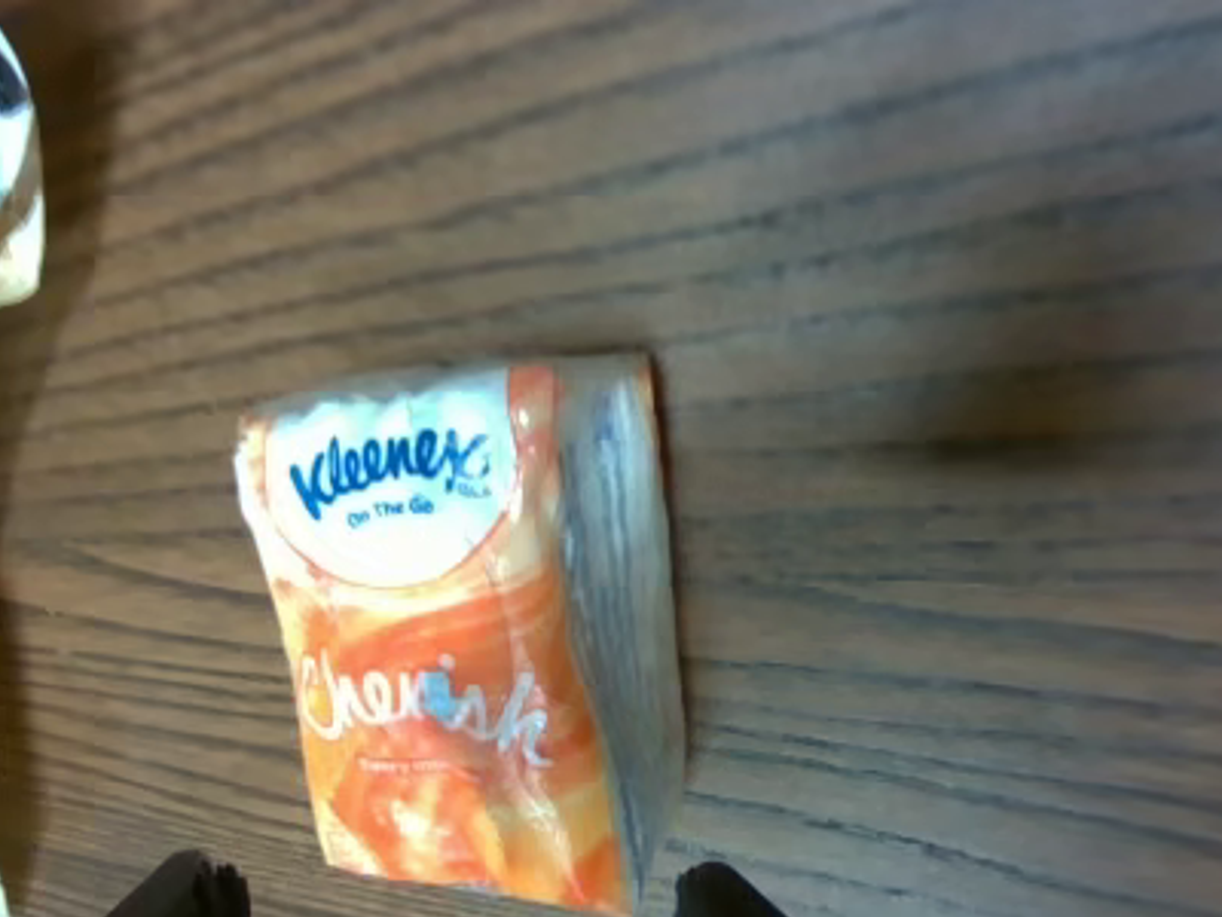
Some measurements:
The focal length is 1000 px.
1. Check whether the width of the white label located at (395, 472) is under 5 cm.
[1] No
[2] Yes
2
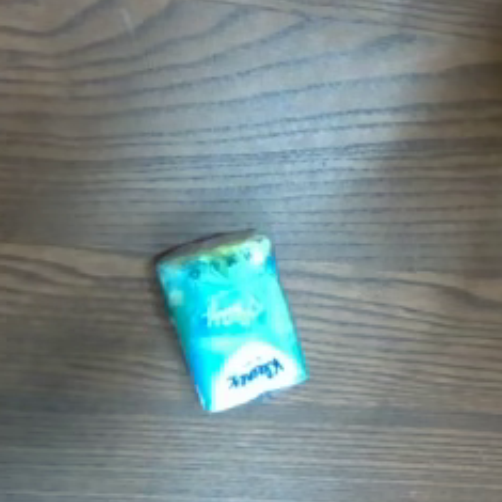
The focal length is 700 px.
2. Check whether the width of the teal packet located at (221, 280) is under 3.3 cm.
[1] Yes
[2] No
2
